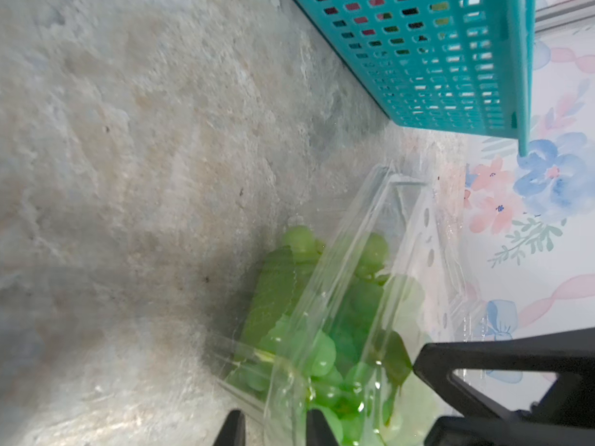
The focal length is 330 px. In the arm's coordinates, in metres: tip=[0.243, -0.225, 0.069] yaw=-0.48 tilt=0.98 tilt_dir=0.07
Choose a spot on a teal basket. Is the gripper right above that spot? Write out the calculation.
Teal basket: pixel (421, 9)
Spot straight below the gripper: (166, 372)
Offset right in the image ≈ 0.095 m
Offset up in the image ≈ 0.153 m
Image right, in the arm's axes = (cos(yaw), sin(yaw)) = (cos(-0.48), sin(-0.48)) = (0.887, -0.462)
Image up, in the arm's axes = (-sin(yaw), cos(yaw)) = (0.462, 0.887)
Move = offset right · image right + offset up · image up = 0.095 · (0.887, -0.462) + 0.153 · (0.462, 0.887) = (0.155, 0.092) m
Target = tip + move = (0.243, -0.225) + (0.155, 0.092) = (0.398, -0.133) m
Length of the move = √(0.155² + 0.092²) = 0.180 m
Lined up (within 0.02 m)? 0.180 ≥ 0.02, so no
